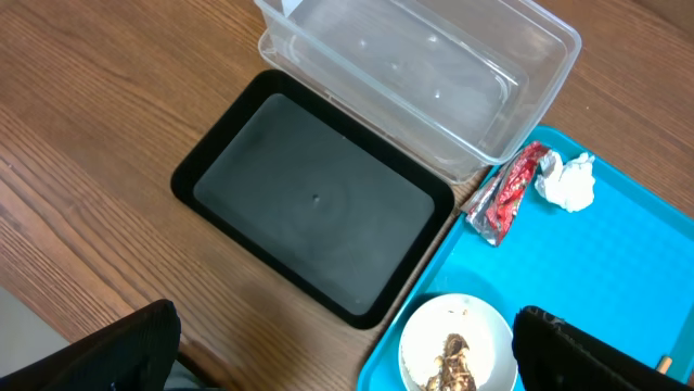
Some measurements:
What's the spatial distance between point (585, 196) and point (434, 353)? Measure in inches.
10.0in.
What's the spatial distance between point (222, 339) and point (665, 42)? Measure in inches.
27.7in.
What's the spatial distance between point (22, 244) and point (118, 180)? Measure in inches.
4.7in.
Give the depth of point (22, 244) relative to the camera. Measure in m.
0.384m.
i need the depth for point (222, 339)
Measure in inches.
14.8in.
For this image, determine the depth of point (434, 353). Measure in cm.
37.4cm.
